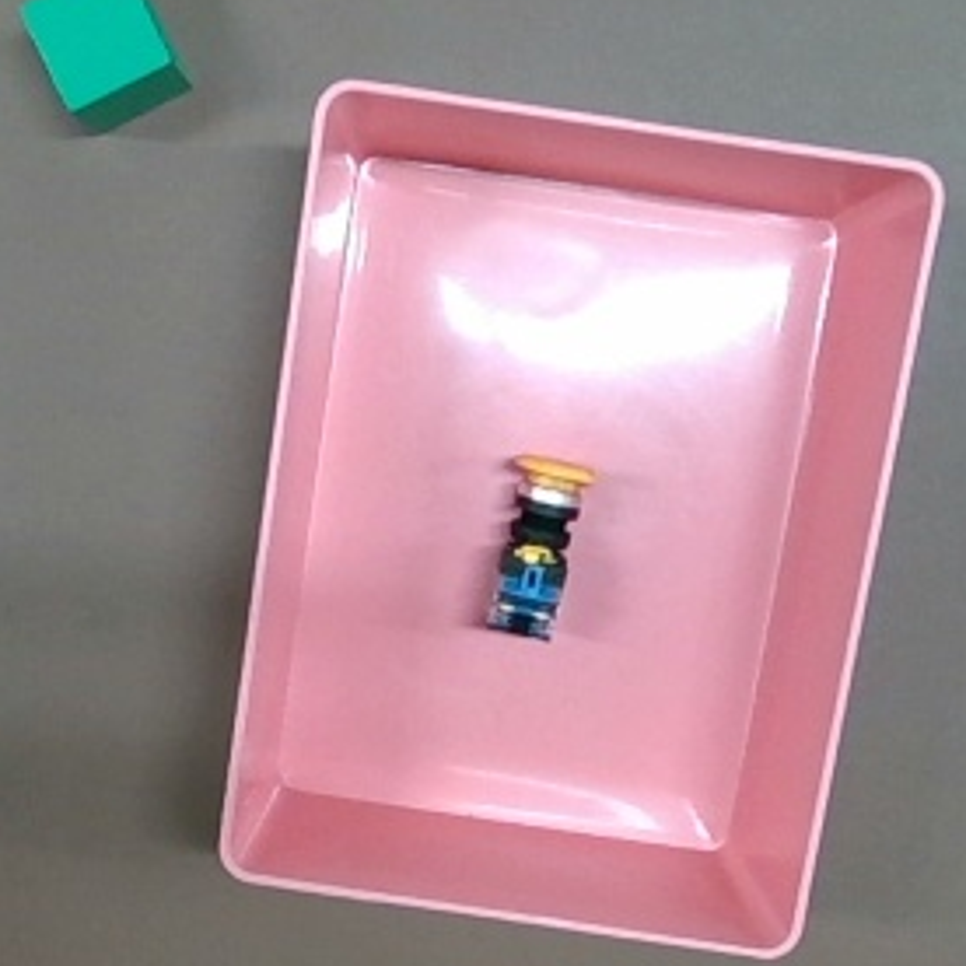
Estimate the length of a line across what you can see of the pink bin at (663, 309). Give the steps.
True span ≈ 32.5 cm
Edge pixels: (520, 918), (633, 124)
Span in pixels = sqrt((633 - 520)^2 + (918 - 124)^2) = 802 px
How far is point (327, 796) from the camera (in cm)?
65.1
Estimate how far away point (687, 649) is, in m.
0.636
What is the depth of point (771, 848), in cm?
59.3
